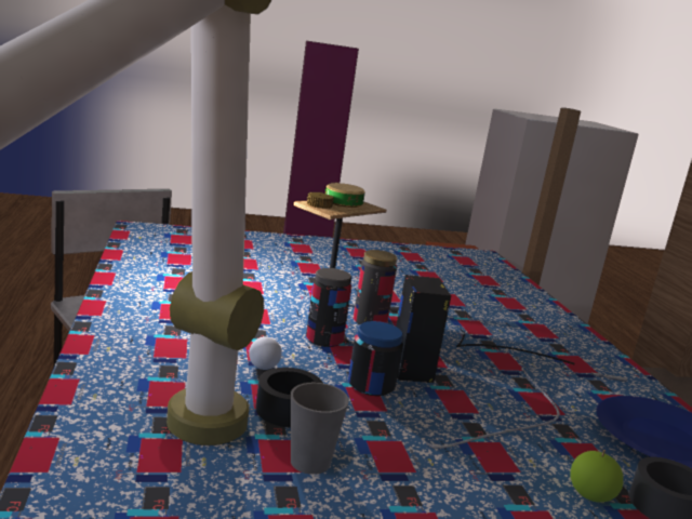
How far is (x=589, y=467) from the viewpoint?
0.942 m

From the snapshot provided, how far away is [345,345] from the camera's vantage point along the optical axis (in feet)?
4.387

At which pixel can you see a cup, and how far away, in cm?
(316,425), 89.6 cm

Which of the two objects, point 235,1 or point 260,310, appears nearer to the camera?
point 235,1

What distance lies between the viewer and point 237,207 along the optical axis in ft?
2.852

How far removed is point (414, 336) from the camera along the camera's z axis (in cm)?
120.4

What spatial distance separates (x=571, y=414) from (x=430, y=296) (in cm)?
32.4

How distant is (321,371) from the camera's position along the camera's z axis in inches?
48.02

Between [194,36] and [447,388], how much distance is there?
74.6cm

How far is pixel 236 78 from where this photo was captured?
0.801m

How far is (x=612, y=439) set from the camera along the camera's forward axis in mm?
1135

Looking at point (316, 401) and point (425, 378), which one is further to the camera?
point (425, 378)

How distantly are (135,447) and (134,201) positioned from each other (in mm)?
1663

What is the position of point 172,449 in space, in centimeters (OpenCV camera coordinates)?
(-23.8, 26.1, 93.9)

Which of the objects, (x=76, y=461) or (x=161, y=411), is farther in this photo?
(x=161, y=411)

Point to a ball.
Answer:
(265,353)

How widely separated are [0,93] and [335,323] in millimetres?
842

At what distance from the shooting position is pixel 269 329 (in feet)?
4.460

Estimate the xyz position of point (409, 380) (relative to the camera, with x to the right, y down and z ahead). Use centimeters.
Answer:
(11.4, 21.7, 123.0)

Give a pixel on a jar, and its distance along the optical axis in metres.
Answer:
[375,358], 1.133 metres
